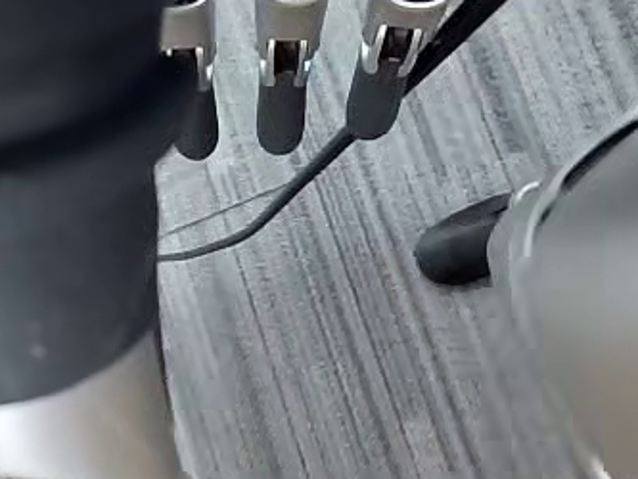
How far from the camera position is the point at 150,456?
0.073 m

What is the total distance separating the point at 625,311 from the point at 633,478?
46 mm

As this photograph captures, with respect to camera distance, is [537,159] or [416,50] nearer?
[416,50]

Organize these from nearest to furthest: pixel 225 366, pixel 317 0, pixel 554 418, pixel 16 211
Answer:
pixel 16 211 < pixel 317 0 < pixel 554 418 < pixel 225 366

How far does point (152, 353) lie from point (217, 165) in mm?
621

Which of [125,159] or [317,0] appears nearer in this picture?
[125,159]

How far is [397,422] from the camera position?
60.9 centimetres

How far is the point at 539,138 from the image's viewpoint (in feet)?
1.952

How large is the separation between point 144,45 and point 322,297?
58.5 cm

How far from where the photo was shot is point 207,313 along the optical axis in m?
0.671

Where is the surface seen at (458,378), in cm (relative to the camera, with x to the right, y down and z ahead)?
(13.4, 13.8, 59.8)

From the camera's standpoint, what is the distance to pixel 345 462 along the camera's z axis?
2.033ft

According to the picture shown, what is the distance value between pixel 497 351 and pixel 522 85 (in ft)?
0.832

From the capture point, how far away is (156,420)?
74mm

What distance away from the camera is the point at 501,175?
0.601 meters

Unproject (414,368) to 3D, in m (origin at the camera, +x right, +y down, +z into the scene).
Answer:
(0.094, 0.132, 0.609)

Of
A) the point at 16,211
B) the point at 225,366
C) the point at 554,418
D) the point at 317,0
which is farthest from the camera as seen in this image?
the point at 225,366

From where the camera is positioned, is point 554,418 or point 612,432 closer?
point 612,432

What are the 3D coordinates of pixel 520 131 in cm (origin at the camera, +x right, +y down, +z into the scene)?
(18.4, -10.1, 59.9)

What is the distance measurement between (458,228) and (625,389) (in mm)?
425

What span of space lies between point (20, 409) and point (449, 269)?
1.796ft

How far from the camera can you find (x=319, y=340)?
2.088ft

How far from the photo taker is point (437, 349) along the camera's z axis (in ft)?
1.985
